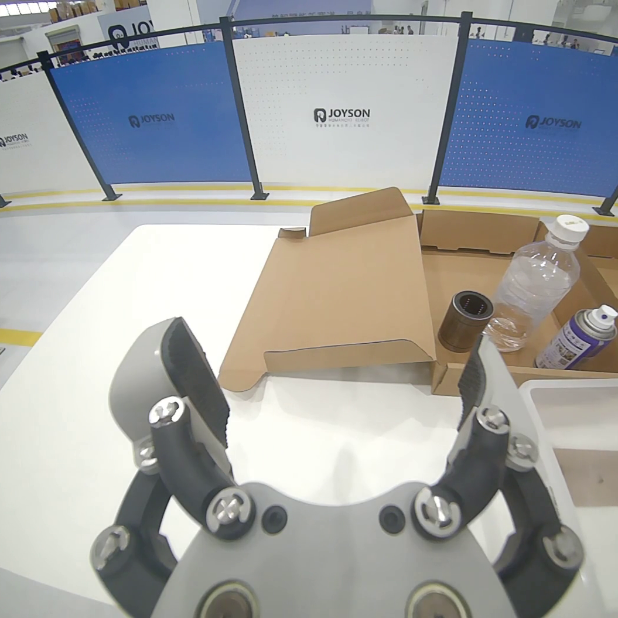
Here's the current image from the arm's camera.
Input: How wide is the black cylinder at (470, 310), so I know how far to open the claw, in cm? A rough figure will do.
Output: about 5 centimetres
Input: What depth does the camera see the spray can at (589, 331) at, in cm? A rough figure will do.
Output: about 28 centimetres
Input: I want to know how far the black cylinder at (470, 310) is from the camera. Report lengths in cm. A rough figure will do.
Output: about 36 centimetres
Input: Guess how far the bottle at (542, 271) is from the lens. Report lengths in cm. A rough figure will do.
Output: about 28 centimetres
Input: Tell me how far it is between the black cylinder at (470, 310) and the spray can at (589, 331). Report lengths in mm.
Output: about 123 millimetres
